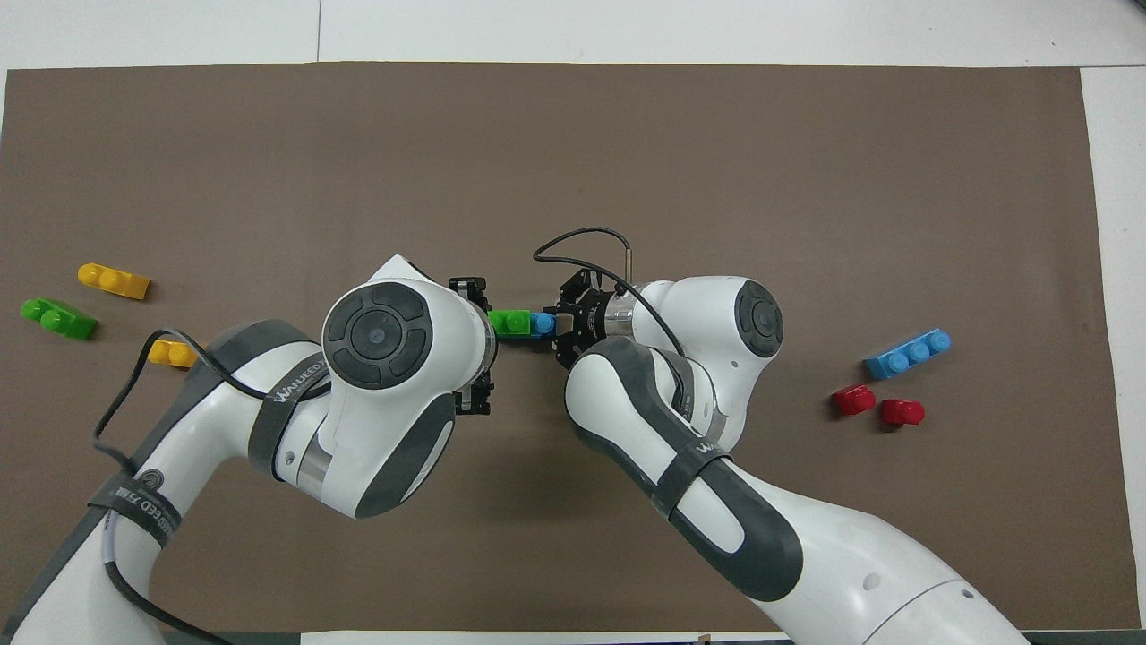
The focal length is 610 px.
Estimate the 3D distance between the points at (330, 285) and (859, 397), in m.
0.731
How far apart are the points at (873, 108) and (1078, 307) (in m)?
0.396
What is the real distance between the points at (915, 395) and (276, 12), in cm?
107.3
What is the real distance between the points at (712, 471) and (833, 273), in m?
0.546
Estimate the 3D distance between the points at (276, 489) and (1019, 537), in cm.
99.6
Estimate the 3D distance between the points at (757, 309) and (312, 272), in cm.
61.8
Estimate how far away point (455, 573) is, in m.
0.816
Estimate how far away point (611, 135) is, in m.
0.888
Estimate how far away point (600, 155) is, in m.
0.886
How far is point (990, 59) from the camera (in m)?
0.906
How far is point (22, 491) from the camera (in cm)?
83.7
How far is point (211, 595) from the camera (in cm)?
81.1
